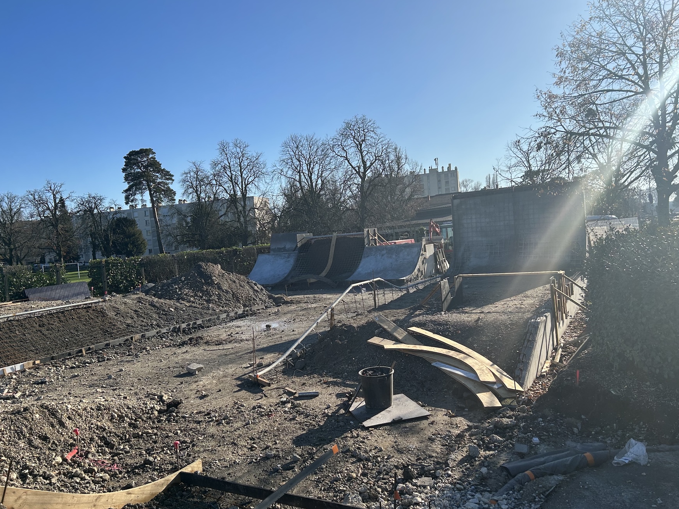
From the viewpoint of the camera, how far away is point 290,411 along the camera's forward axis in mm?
6018

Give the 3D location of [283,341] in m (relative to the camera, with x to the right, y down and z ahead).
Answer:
(-1.31, 2.03, 10.40)

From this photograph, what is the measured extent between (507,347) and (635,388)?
2020mm

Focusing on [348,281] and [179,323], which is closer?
[179,323]

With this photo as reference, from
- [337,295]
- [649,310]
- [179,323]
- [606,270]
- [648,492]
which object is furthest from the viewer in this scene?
[337,295]

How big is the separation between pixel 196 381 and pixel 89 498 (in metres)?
4.23

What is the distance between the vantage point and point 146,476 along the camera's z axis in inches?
180

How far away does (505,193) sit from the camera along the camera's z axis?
51.7 ft

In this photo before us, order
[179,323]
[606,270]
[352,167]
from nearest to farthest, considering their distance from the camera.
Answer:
1. [606,270]
2. [179,323]
3. [352,167]

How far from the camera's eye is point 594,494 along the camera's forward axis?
369 centimetres

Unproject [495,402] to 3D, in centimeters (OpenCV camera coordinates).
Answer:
(198, 188, 569)

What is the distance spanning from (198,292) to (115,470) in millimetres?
11693

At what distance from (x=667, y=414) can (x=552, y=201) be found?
443 inches

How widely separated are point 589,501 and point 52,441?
524 cm

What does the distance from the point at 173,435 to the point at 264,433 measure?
3.88 ft

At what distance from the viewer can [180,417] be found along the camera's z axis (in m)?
6.15

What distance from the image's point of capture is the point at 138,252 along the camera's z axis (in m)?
52.7

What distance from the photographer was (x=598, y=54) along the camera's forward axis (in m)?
11.5

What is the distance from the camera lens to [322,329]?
37.6ft

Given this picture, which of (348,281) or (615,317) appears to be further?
(348,281)

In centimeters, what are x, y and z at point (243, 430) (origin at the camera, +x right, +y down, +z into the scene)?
(-119, 217, 553)

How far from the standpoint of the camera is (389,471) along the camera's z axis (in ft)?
14.1

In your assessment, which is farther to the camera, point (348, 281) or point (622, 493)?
point (348, 281)
